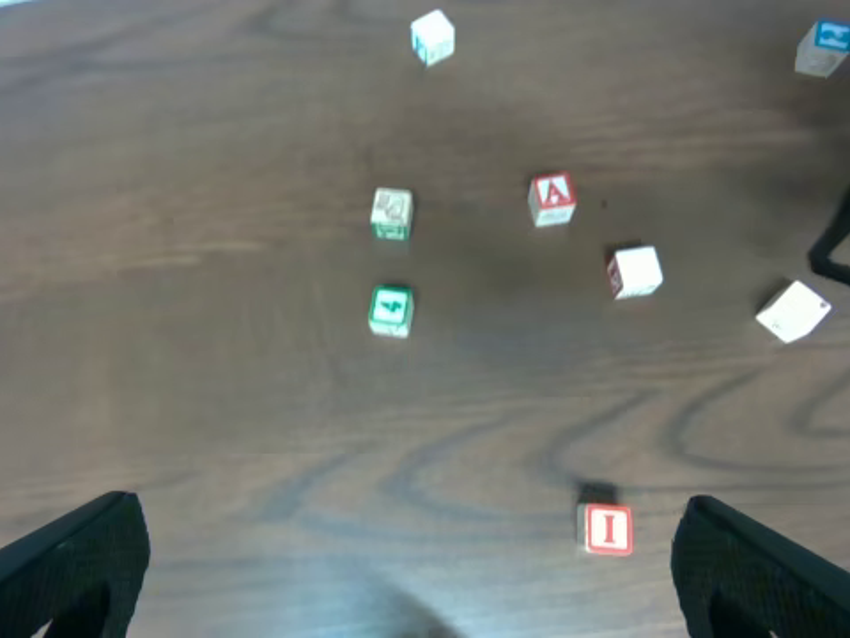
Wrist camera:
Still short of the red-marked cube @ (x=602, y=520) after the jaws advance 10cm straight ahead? Yes.
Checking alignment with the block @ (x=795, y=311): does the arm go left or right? Right.
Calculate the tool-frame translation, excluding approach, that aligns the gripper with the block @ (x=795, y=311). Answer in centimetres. 28.9cm right, 10.7cm down.
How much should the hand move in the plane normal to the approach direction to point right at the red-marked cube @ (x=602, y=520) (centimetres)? 13.5cm right, 22.1cm down.
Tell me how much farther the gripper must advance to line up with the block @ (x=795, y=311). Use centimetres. 31.2cm.
